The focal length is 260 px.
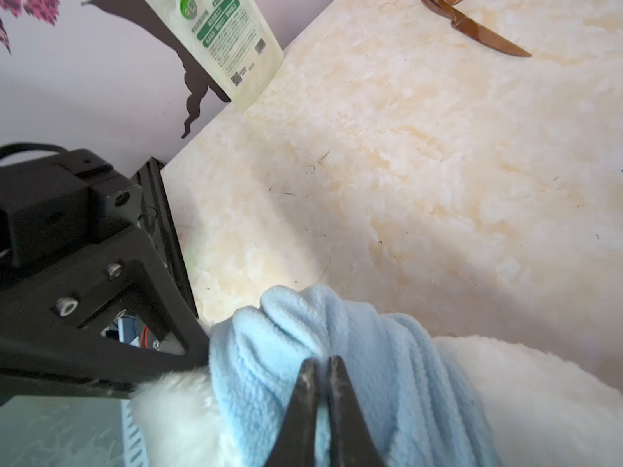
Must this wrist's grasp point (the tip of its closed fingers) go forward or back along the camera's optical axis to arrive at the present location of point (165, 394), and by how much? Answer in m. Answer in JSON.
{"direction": "forward", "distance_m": 0.019}

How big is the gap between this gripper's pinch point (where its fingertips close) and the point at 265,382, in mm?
21

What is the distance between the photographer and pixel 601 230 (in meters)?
0.191

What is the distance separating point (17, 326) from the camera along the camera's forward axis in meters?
0.097

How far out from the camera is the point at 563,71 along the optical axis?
24.6 centimetres

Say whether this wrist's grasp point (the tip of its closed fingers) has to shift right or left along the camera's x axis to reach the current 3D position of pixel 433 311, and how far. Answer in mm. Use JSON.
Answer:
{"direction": "right", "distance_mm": 103}

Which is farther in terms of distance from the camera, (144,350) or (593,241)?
(593,241)

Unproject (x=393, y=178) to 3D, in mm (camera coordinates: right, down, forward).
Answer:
(93, -59, 292)

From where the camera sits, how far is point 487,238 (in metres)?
0.225

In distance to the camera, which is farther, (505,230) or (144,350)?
(505,230)

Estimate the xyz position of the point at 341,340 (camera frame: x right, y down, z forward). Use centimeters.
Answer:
(1.2, 3.9, 10.4)

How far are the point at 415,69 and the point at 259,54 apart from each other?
27.4cm

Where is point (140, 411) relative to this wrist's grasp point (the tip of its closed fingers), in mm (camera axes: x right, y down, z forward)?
(-74, 23, 20)

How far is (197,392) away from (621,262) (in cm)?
28.1

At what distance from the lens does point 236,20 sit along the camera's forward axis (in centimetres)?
41.4

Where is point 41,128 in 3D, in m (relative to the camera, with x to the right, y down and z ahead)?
(-0.474, -0.174, 0.475)

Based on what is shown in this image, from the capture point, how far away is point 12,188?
0.099 metres

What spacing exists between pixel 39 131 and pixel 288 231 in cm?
50.0

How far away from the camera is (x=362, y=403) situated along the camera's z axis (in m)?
0.093

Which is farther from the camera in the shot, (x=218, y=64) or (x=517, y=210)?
(x=218, y=64)

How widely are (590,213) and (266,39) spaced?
0.501 m

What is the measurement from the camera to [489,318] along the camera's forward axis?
0.205 metres

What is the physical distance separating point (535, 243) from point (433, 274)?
0.273 feet

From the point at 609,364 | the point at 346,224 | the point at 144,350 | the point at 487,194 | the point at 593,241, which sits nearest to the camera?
the point at 144,350

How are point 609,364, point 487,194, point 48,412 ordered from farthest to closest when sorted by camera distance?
1. point 48,412
2. point 487,194
3. point 609,364

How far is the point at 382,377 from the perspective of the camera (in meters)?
0.101

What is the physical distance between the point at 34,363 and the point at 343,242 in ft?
0.770
